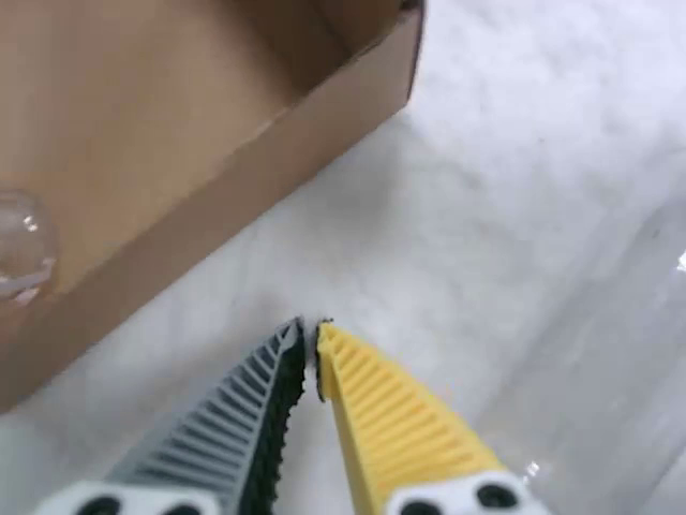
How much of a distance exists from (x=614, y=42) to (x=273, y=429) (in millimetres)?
162

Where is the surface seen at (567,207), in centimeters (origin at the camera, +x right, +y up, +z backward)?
(7.2, 1.7, -15.6)

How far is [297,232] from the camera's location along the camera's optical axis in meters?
0.17

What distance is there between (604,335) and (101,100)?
19.8 cm

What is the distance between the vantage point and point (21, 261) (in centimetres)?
18.1

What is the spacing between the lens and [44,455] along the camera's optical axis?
0.558ft

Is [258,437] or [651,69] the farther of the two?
[651,69]

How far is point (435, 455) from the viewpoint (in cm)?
8.7

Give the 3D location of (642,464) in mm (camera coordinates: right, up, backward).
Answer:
(89, -61, -144)

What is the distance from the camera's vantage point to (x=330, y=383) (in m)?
0.12

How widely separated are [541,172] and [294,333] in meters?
0.10

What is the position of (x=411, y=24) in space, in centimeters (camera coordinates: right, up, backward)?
(1.7, 6.0, -12.4)

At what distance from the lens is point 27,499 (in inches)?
6.63

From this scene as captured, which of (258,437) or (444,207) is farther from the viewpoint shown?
(444,207)

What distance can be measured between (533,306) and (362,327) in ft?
0.18

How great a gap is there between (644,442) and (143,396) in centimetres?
16.1

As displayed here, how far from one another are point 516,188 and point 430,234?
32 mm

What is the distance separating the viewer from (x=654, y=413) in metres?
0.14

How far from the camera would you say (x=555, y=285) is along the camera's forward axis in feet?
0.50

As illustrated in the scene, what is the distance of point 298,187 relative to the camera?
0.17 metres
